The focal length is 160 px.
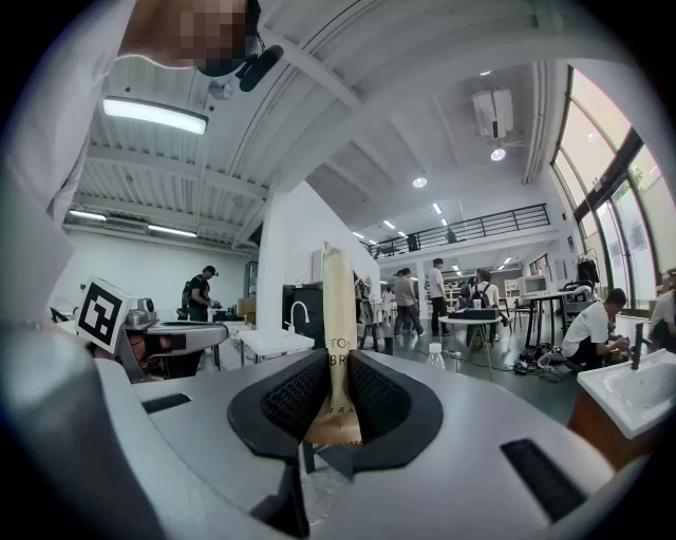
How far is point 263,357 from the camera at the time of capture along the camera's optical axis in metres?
0.989

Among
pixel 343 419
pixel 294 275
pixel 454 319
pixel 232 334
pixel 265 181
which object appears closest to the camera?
pixel 343 419

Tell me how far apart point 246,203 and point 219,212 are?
79.5cm

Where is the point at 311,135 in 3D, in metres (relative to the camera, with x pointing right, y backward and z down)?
(-0.290, -1.369, -1.419)

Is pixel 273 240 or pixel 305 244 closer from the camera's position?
pixel 273 240

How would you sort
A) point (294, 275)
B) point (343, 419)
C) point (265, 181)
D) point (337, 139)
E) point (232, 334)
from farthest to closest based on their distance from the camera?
point (294, 275)
point (265, 181)
point (232, 334)
point (337, 139)
point (343, 419)

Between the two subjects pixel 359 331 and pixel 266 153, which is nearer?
pixel 359 331

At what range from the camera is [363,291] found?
9.478 ft

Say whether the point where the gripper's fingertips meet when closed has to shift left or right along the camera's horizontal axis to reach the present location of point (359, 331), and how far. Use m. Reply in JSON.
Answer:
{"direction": "right", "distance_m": 0.177}

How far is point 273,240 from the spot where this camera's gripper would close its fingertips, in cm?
196.1

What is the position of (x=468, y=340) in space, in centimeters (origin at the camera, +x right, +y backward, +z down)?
(196.1, -191.0, 105.7)

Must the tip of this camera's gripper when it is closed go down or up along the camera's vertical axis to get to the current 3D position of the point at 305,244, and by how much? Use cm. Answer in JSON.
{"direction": "up", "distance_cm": 57.9}

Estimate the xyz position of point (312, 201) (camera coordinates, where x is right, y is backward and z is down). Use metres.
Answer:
(-0.600, -3.411, -1.548)

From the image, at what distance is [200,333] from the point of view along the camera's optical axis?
15.4cm

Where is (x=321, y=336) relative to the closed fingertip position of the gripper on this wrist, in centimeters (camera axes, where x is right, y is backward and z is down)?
(-17.5, -151.1, 65.6)

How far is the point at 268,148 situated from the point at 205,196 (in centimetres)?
166.5

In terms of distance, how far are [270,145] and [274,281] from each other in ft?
5.406

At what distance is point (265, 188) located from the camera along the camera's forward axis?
7.344ft

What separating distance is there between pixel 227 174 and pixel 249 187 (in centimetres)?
38.0

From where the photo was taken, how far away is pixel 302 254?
9.946ft

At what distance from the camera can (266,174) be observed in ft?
6.552

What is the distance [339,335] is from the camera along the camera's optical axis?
105 millimetres

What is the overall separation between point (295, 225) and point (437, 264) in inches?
117.65

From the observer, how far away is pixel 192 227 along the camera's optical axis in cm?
275.0

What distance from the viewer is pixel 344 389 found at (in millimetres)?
97

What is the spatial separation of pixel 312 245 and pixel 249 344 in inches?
95.35

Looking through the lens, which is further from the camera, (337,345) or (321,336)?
(321,336)
